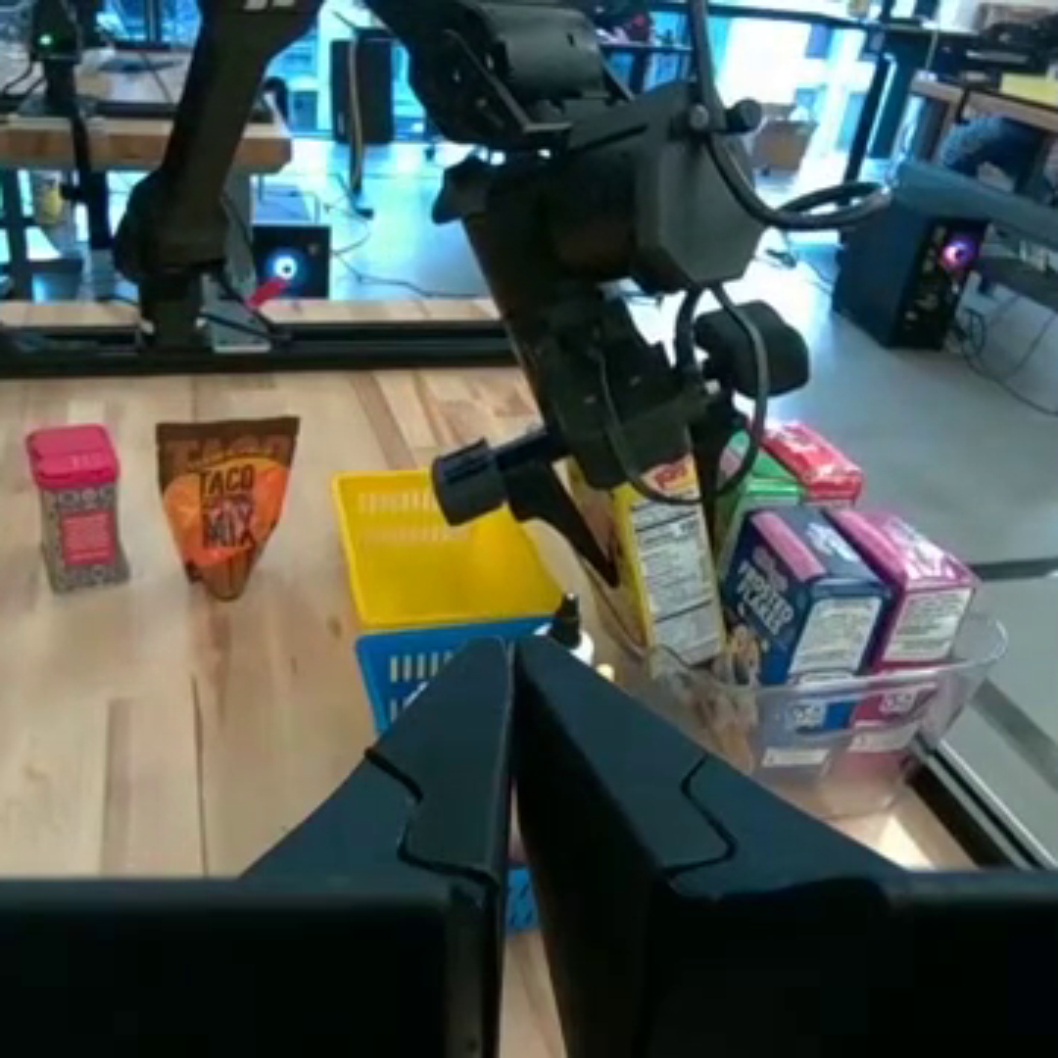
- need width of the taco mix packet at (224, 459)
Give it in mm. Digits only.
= 68
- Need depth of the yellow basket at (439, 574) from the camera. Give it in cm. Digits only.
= 62.3
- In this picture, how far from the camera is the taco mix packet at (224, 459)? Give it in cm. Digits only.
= 54.5
